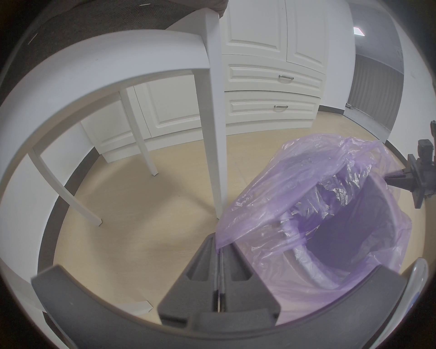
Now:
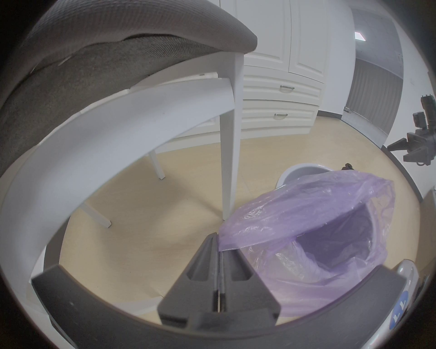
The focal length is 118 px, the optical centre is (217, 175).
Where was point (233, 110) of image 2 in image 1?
[208, 70]
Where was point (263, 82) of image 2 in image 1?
[261, 72]
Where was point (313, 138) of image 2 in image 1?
[316, 131]
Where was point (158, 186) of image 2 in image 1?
[150, 182]
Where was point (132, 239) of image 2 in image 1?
[121, 238]
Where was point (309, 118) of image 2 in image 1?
[310, 110]
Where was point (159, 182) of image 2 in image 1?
[152, 178]
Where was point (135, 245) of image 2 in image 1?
[123, 244]
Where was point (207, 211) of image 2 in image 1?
[201, 208]
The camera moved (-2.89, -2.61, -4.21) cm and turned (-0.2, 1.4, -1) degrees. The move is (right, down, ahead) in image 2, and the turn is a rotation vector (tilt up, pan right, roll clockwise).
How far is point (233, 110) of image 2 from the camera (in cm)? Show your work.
Match in image 1: (208, 70)
Lens distortion: too large to triangulate
Depth by eye ≈ 13.8 cm
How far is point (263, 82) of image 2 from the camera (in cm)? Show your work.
Match in image 1: (261, 72)
Lens distortion: too large to triangulate
Depth by eye ≈ 51.0 cm
